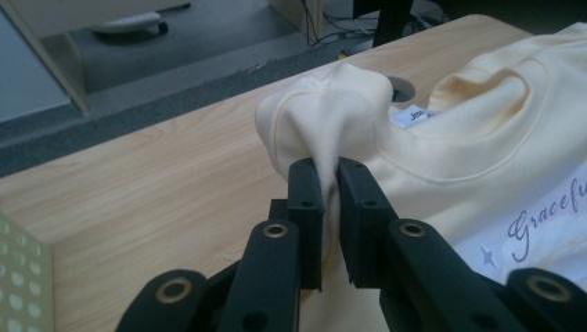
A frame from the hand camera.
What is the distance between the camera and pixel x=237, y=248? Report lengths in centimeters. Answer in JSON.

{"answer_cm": 22.7}

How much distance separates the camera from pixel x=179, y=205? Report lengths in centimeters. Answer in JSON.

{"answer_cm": 25.3}

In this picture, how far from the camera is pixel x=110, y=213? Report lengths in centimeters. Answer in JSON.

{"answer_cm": 25.0}

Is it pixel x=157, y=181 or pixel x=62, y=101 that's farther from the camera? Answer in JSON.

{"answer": "pixel x=62, y=101"}

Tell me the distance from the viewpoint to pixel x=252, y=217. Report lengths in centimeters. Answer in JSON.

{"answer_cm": 24.4}

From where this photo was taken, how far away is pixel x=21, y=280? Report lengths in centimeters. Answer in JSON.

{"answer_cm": 18.1}

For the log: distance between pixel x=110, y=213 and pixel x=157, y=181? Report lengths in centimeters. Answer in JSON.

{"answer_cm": 4.5}

